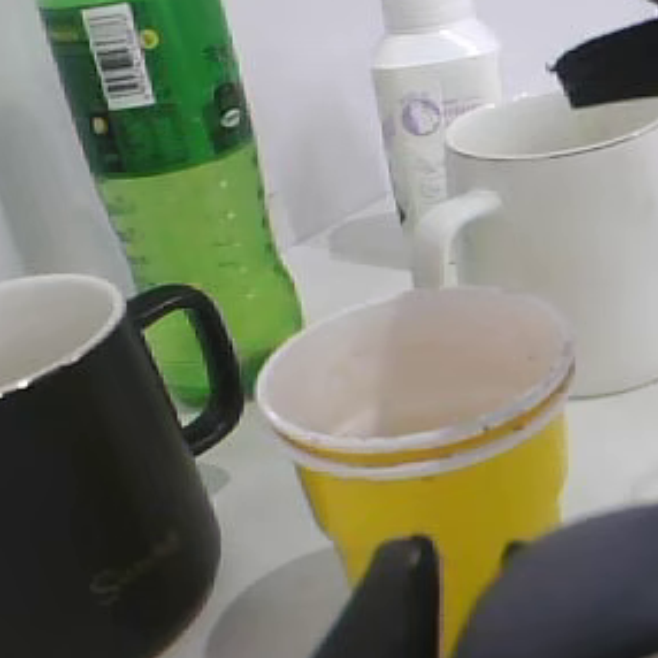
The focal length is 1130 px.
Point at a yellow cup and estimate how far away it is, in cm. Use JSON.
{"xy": [429, 438], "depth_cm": 23.0}
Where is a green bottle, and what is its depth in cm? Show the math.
Pixel: (152, 83)
Endpoints: (73, 114), (240, 71)
Span in the image = √((240 - 73)² + (114 - 71)²) = 172 px
Actual span ≈ 5.9 cm
Distance = focal length × actual span / span in the image = 1130 × 5.9 / 172 = 38.8 cm
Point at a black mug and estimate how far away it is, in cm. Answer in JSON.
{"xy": [1, 481], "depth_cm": 27.3}
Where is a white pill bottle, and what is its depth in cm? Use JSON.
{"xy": [433, 83], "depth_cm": 49.7}
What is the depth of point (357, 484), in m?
0.237
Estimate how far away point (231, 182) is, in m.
0.409
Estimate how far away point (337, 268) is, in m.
0.550
